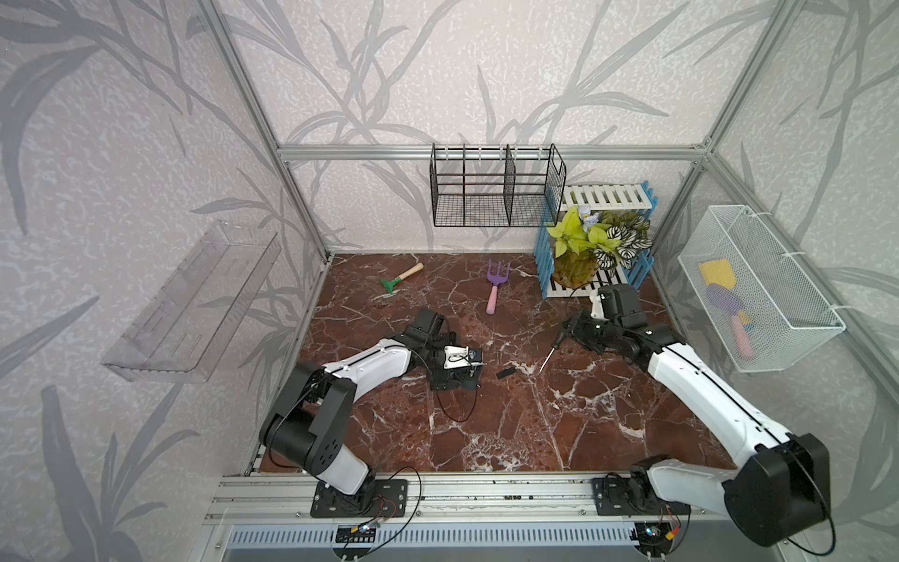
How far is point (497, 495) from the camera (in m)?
0.764
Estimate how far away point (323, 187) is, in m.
1.064
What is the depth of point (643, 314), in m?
0.631
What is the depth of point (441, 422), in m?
0.860
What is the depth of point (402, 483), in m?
0.767
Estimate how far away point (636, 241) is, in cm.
90.6
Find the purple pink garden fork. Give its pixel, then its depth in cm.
(497, 279), 115.5 cm
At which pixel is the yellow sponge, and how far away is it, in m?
(721, 275), 0.860 m
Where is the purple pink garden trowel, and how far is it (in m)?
(718, 294), 0.894 m
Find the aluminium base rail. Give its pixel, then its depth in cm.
(265, 499), 76.4 cm
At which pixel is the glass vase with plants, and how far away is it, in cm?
(587, 243), 92.2 cm
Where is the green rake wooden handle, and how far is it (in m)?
(388, 285), 1.133 m
